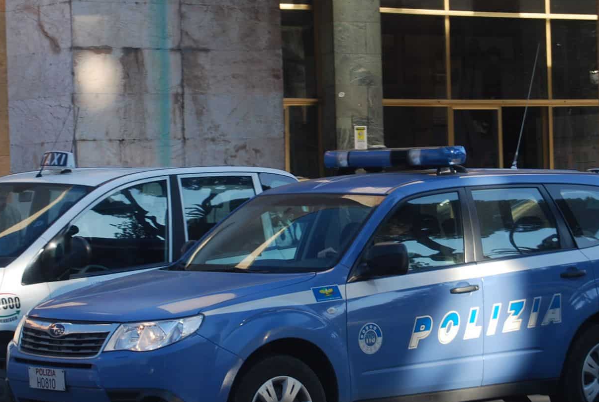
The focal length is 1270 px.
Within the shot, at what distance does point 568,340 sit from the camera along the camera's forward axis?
8042 mm

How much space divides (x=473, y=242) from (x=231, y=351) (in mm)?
1873

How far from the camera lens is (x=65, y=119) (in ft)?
45.4

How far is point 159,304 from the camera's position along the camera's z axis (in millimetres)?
6834

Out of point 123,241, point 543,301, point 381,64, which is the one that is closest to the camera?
point 543,301

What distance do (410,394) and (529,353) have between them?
936 millimetres

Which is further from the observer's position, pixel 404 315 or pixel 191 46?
pixel 191 46

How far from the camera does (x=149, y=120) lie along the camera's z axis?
1433 centimetres

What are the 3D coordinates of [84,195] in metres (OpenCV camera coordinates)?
(-1.58, -0.04, 9.33)

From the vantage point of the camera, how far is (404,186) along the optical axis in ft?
25.3

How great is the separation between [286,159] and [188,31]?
629 centimetres

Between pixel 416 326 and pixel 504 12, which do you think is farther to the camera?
pixel 504 12

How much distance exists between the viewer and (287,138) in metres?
20.5

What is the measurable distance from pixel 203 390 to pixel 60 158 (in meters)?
4.29

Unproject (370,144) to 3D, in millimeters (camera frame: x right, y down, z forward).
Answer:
(1141, -911, 20417)

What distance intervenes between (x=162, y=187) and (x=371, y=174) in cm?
206

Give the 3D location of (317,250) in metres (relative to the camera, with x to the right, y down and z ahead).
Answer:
(0.10, 0.29, 7.50)

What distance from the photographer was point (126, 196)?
9.48 metres

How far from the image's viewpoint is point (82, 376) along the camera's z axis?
6788mm

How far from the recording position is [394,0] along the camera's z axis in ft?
69.7

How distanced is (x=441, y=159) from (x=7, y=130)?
10895mm

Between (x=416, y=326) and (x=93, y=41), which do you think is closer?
(x=416, y=326)

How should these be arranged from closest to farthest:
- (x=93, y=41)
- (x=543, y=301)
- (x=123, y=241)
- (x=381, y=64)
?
(x=543, y=301), (x=123, y=241), (x=93, y=41), (x=381, y=64)
